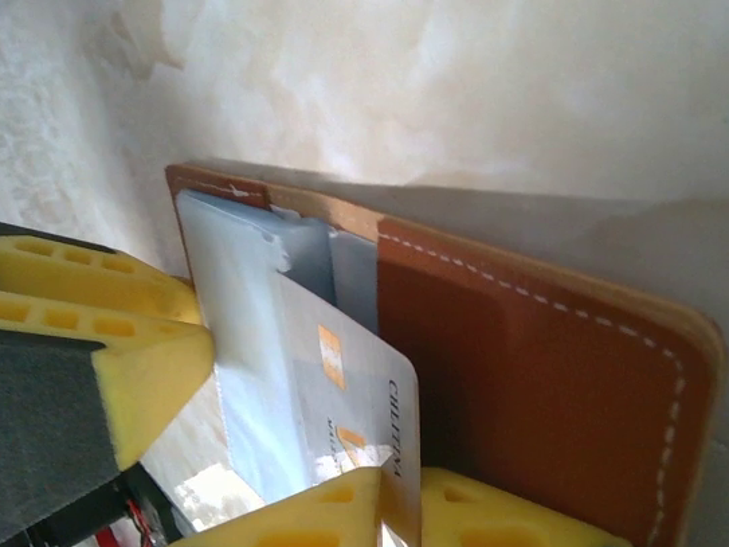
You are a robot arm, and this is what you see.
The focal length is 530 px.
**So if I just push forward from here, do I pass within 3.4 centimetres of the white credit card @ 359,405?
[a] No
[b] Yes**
b

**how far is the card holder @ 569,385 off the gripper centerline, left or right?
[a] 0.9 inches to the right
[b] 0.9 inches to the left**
a

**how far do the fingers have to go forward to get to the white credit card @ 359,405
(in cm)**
1.0 centimetres.

